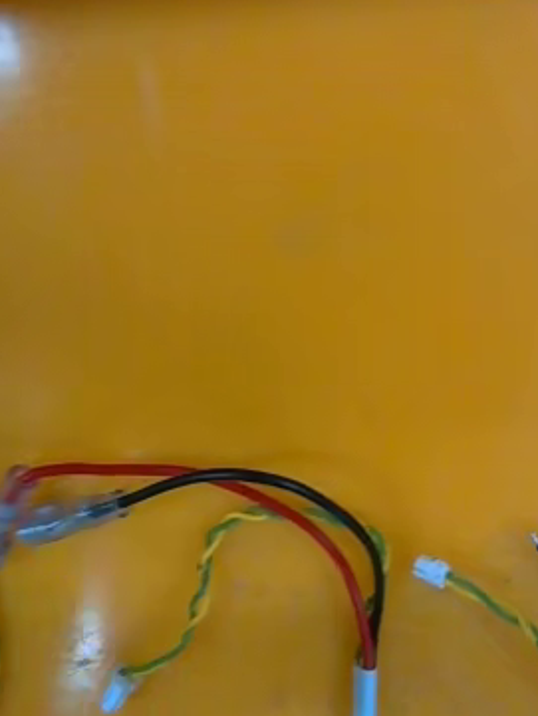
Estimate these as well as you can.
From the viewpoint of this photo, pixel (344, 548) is 139 mm away.
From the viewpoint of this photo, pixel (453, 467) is 133 mm away.
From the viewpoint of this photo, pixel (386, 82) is 116 mm away.
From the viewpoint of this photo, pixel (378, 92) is 116 mm away.
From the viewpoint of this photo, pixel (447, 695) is 147 mm away.
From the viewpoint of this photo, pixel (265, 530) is 139 mm away.
